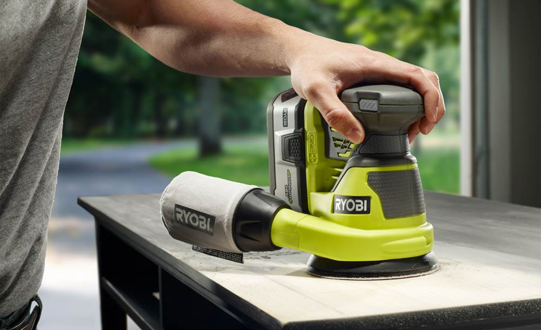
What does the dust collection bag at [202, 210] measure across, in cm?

approx. 6.9 cm

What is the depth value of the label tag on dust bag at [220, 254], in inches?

approx. 39.5 in

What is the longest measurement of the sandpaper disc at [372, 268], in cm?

approx. 12.3 cm

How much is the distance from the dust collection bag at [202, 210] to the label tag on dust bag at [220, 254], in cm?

approx. 4.8 cm

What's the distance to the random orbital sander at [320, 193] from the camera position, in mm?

approx. 991 mm

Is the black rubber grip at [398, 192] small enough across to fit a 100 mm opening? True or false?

true

